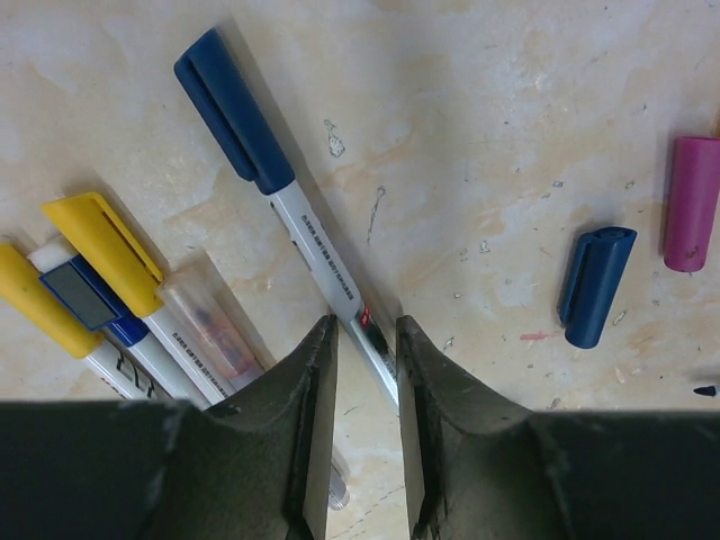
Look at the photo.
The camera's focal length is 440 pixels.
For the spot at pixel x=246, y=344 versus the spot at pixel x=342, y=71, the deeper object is the spot at pixel x=246, y=344.
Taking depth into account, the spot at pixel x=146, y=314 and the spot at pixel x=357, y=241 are 2.7 inches apart.
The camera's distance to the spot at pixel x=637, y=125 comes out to 4.9 inches.
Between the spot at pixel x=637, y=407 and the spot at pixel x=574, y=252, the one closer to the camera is the spot at pixel x=574, y=252.
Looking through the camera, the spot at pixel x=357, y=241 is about 5.4 inches away.
